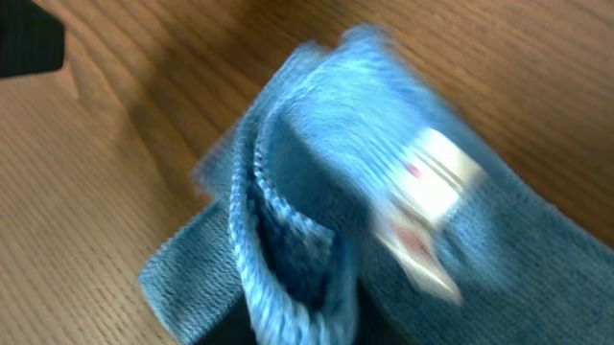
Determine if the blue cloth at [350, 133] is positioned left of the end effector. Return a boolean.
false
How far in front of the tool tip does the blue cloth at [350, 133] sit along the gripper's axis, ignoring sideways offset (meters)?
0.058
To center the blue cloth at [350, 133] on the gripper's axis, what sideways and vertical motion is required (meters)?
0.020 to the right / 0.030 up
